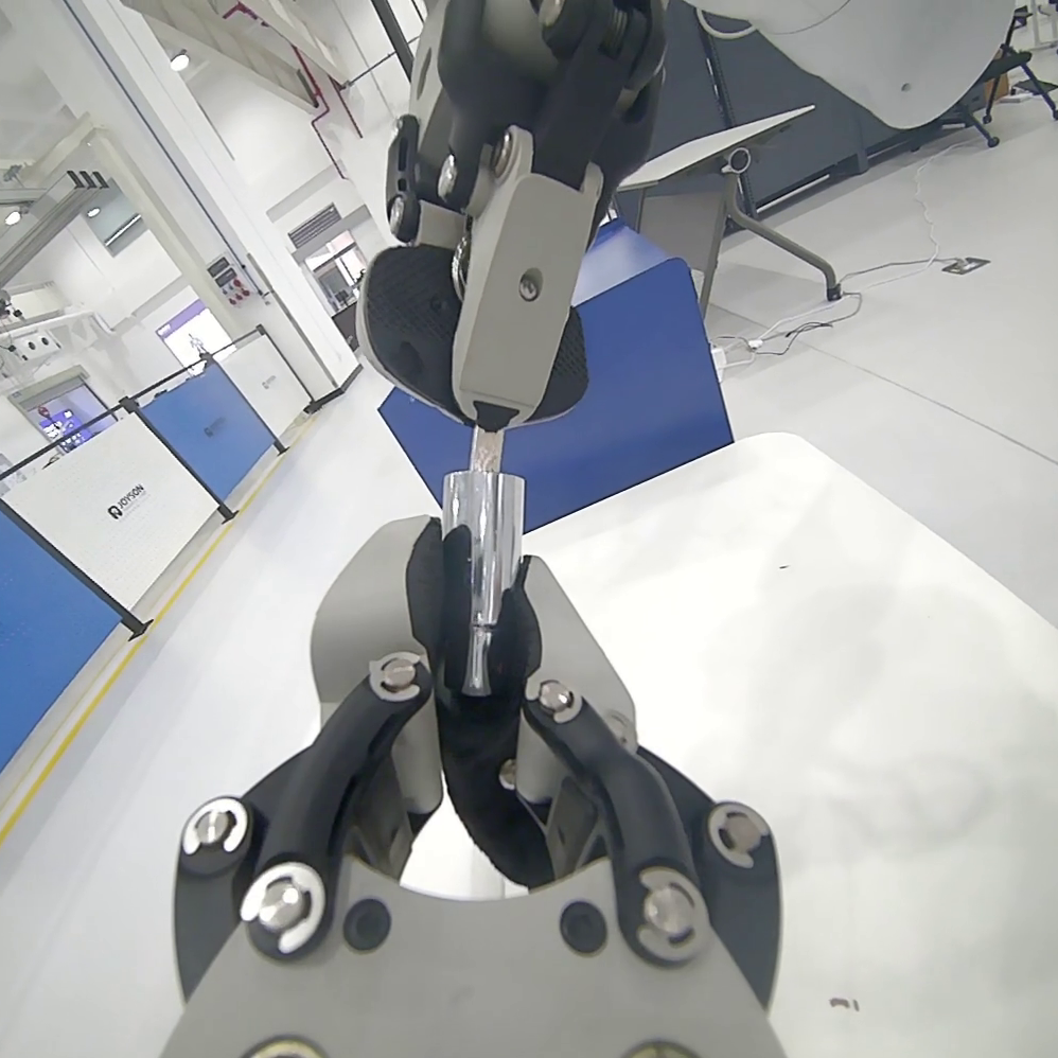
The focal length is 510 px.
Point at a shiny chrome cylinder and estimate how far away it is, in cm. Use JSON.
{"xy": [483, 499], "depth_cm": 11.7}
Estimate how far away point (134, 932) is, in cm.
128.0
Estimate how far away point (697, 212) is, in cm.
201.3
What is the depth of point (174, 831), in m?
1.528
